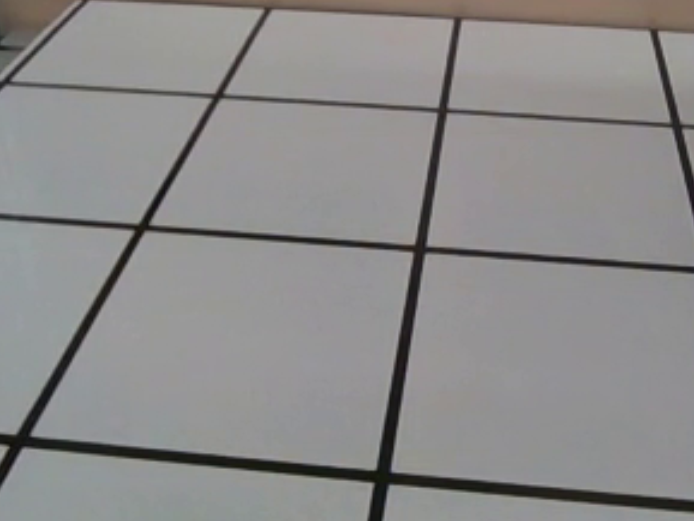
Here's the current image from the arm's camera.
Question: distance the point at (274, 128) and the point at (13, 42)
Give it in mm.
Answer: Around 198 mm.

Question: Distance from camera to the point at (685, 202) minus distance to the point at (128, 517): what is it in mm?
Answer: Around 103 mm.

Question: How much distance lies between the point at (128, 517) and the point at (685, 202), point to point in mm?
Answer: Around 226 mm.

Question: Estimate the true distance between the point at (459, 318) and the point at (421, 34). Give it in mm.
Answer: Around 212 mm.

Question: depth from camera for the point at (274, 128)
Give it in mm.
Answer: Around 399 mm.

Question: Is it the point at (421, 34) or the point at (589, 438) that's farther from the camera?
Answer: The point at (421, 34).

